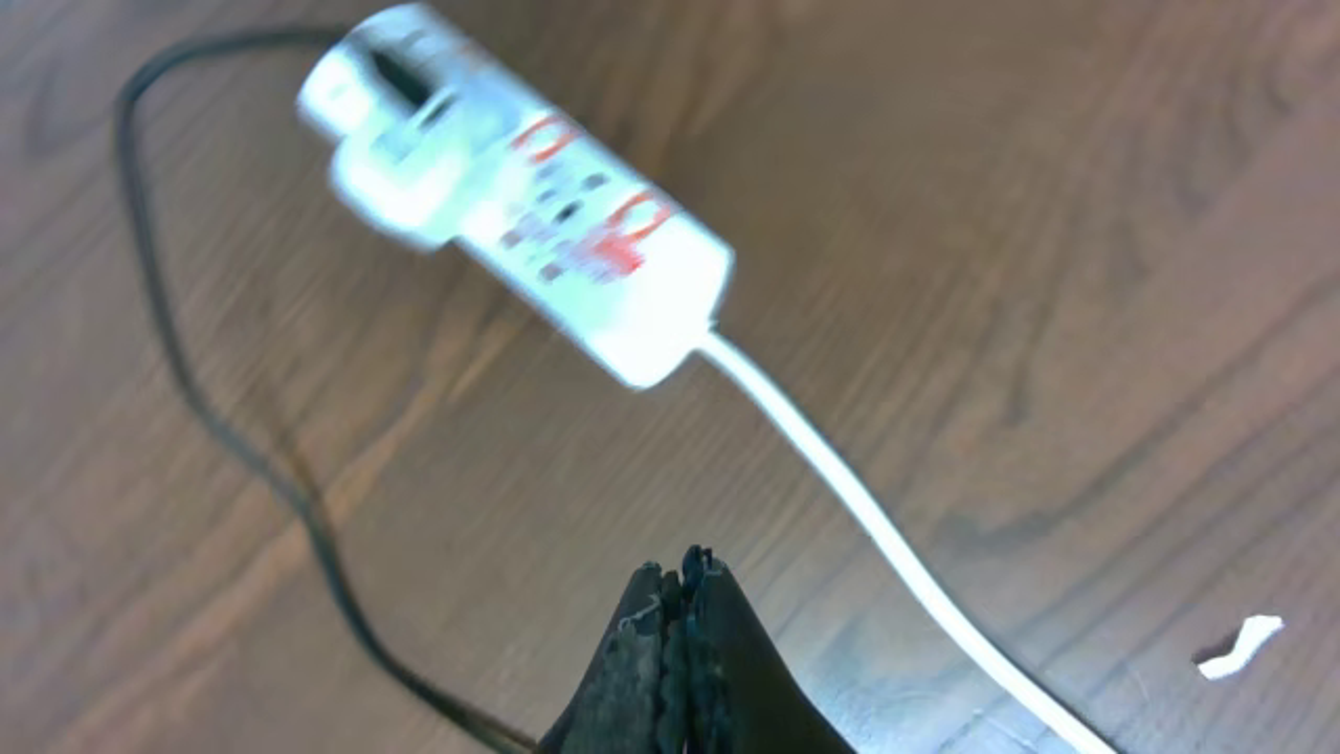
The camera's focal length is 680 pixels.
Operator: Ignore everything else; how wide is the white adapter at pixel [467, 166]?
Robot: about 2.8 inches
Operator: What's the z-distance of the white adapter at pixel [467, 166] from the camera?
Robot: about 10.1 inches
